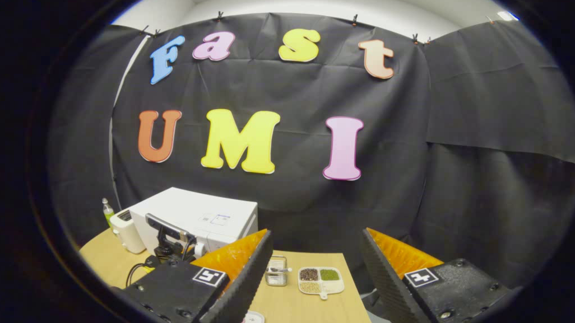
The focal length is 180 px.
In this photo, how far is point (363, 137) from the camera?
0.725 metres

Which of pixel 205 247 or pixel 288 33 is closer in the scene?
pixel 205 247

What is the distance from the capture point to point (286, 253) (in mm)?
662

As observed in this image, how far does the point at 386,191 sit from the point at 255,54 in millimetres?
980

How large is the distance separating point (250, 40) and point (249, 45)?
0.123 ft

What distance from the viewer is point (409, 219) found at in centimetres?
72.2

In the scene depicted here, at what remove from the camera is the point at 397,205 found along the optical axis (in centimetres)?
72.6

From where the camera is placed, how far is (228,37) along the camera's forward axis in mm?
699

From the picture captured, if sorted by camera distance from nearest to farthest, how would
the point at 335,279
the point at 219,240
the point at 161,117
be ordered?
the point at 219,240, the point at 335,279, the point at 161,117

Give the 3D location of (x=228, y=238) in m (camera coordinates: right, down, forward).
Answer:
(-0.155, 0.219, 0.403)

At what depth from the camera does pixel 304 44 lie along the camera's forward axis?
2.333 feet

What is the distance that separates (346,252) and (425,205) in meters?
0.482

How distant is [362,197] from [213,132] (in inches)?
29.93

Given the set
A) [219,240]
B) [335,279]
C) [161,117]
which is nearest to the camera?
[219,240]

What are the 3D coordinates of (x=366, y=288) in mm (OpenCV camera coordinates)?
(448, 897, 766)

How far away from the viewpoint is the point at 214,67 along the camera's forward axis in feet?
2.414

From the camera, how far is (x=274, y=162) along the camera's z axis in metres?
0.771

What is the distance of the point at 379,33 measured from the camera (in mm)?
672

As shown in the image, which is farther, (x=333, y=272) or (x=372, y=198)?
(x=372, y=198)

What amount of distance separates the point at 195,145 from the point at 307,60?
68.7 centimetres

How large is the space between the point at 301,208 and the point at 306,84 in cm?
62.9

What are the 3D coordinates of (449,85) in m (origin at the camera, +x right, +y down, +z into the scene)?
(0.762, -0.431, 0.521)

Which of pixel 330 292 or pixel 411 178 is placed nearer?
pixel 330 292
